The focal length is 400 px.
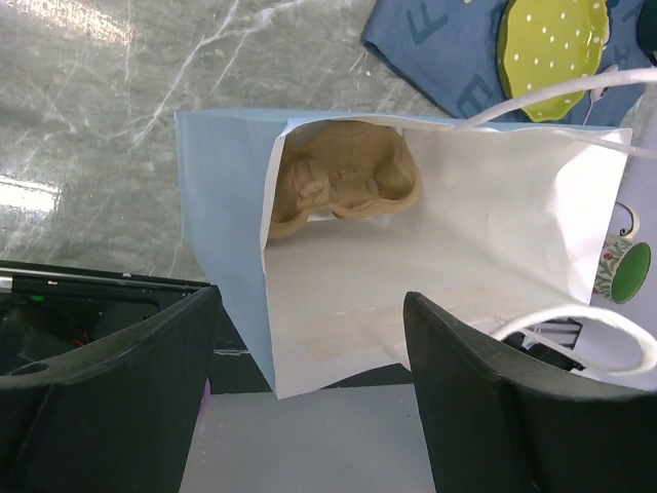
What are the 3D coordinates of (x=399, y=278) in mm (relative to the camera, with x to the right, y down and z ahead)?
(51, 21, 283)

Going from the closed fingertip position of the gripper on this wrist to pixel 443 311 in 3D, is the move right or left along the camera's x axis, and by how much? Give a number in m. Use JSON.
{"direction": "right", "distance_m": 0.041}

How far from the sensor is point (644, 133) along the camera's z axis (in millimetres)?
716

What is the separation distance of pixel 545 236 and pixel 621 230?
49.1cm

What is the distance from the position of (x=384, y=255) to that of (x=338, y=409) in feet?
1.062

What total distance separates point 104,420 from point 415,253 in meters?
0.270

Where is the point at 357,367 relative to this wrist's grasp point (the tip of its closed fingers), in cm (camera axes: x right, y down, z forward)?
(2.0, 3.8, 3.9)

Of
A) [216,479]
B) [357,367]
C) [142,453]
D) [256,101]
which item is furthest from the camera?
[216,479]

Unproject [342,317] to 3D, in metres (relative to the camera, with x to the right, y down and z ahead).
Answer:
(0.009, 0.040, 0.234)

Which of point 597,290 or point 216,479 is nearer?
point 216,479

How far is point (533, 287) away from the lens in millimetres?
263

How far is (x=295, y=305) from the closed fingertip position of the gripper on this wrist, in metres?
0.100

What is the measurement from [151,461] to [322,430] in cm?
50.5

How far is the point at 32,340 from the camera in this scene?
9.86 inches

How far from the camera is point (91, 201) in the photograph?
13.63 inches

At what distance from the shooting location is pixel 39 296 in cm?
33.9

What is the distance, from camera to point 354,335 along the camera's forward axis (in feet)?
0.704

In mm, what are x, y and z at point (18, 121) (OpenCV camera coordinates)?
(-238, -98, 307)

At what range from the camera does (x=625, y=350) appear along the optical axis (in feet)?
2.409

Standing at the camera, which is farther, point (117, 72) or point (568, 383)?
point (117, 72)

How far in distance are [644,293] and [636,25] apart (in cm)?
44.5

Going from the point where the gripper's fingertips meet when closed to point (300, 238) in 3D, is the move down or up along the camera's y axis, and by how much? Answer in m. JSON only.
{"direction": "up", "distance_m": 0.027}

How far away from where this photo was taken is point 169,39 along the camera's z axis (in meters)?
0.336

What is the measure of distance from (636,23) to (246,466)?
0.853 m

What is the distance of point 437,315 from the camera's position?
0.369 ft

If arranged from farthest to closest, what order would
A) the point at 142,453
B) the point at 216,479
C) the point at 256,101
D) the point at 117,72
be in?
the point at 216,479
the point at 256,101
the point at 117,72
the point at 142,453
